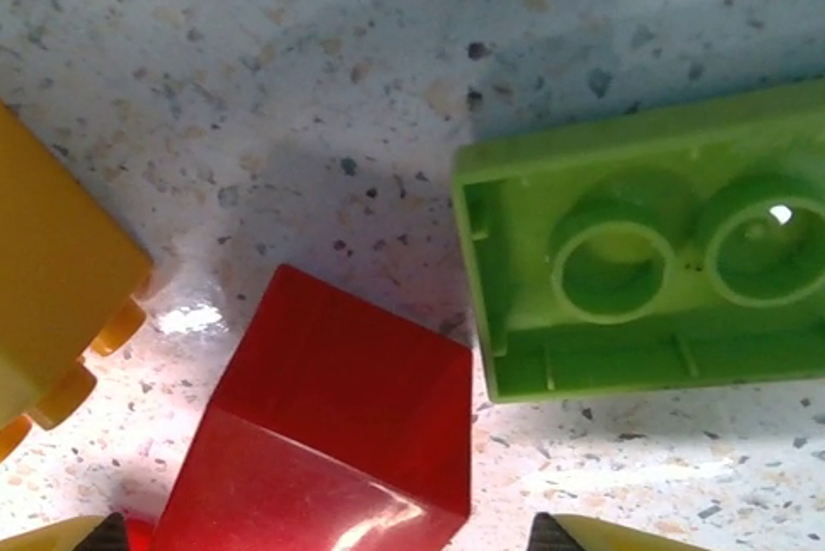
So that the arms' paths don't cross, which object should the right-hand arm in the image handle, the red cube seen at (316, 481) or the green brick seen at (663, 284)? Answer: The green brick.
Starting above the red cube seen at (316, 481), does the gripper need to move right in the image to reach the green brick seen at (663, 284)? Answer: Yes.
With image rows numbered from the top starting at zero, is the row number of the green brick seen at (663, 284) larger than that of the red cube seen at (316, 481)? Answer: No.
